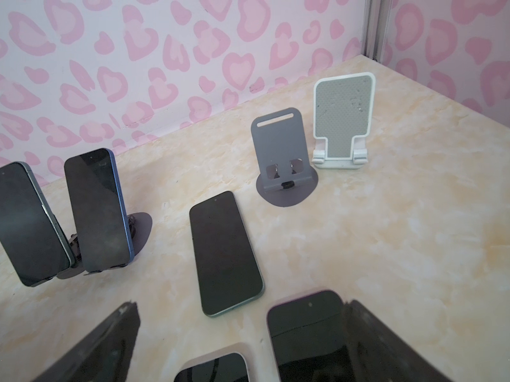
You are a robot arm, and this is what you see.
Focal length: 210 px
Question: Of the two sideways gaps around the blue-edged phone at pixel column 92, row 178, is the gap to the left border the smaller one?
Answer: Yes

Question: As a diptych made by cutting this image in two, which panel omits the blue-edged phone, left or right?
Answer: Right

